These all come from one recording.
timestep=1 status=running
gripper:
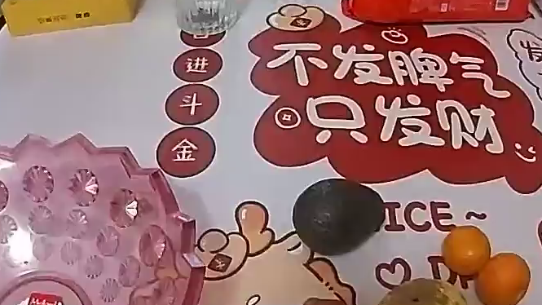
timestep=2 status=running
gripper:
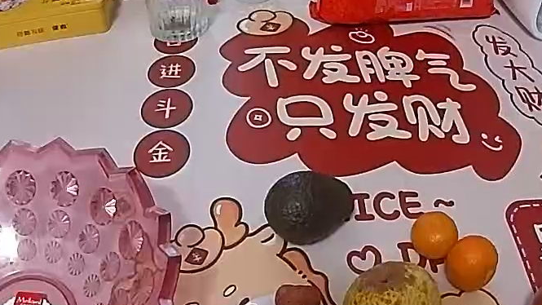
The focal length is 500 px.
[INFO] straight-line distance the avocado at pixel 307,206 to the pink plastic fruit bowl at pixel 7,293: 0.256 meters.
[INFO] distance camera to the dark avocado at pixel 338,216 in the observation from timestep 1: 0.364 meters.
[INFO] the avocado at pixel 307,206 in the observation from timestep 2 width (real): 0.067 meters.
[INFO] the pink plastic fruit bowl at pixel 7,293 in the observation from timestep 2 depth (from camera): 0.374 meters.
